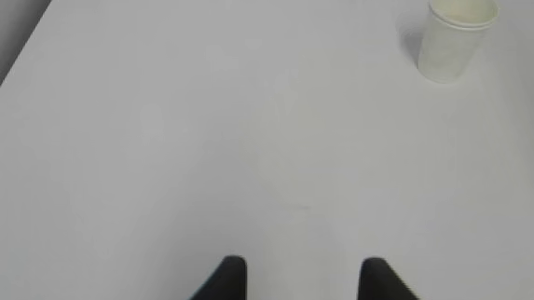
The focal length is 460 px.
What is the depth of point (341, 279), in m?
0.363
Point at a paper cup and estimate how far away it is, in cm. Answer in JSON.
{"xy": [462, 12], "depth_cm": 51.4}
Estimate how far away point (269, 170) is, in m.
0.427
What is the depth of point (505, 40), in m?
0.580
